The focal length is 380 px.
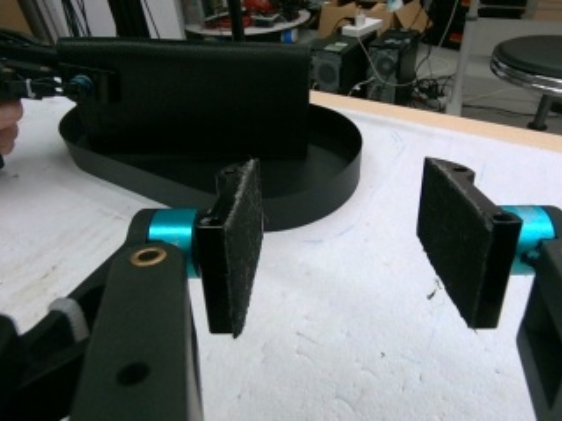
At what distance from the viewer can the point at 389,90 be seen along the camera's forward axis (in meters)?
1.639

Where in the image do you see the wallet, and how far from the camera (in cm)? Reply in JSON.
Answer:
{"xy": [194, 97], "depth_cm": 31.2}

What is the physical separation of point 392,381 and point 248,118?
22.6 cm

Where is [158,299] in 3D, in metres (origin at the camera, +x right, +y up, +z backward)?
(-0.020, -0.014, -0.064)

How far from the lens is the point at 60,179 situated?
34.6cm

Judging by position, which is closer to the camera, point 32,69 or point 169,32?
point 32,69

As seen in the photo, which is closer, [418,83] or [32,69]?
[32,69]

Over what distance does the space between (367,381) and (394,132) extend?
10.07 inches

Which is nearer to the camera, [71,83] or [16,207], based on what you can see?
[71,83]

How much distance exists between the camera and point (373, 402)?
0.565 feet

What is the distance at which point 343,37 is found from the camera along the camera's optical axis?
1661mm

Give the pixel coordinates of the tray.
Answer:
(325,176)

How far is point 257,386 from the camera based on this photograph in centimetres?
18.5

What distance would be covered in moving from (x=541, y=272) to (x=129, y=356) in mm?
72

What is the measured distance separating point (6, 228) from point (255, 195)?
269 mm

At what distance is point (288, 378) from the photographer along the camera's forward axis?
18.6cm

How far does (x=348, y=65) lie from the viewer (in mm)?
1576

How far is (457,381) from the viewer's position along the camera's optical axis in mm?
175

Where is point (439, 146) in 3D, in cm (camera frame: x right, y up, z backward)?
(14.6, 5.9, -34.0)
